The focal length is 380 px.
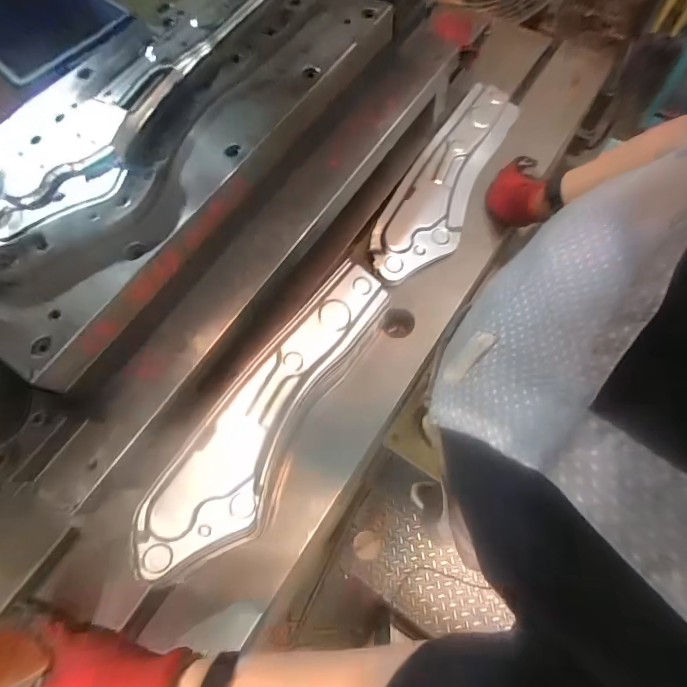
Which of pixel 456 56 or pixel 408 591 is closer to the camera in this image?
pixel 456 56

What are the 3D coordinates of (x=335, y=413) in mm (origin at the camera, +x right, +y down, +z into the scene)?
(-8, 116, 628)

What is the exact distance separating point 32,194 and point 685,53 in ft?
7.799

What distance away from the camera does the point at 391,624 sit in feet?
4.095

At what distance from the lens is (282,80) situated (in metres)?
0.486

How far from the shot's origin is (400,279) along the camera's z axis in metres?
0.601

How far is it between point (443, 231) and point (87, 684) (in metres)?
0.662

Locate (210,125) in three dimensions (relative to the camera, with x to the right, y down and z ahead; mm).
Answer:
(-151, -251, 463)

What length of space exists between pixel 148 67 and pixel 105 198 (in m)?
0.178

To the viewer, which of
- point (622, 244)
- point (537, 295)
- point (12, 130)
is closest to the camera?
point (622, 244)

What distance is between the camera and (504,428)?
0.707 feet

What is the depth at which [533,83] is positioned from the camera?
2.527 feet

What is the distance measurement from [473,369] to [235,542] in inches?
14.57

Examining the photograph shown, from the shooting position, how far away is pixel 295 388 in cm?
48.9

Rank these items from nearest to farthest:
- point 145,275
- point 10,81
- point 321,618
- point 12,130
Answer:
point 145,275 < point 12,130 < point 10,81 < point 321,618

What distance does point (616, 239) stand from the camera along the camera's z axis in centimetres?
21.9

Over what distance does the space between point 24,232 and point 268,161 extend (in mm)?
259

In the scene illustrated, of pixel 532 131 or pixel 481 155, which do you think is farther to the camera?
pixel 532 131

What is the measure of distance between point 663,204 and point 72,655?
21.25 inches

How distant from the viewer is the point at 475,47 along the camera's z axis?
2.552ft

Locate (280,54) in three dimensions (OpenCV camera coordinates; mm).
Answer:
(-75, -358, 492)

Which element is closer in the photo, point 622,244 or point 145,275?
point 622,244

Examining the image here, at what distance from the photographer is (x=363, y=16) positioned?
50.6 cm
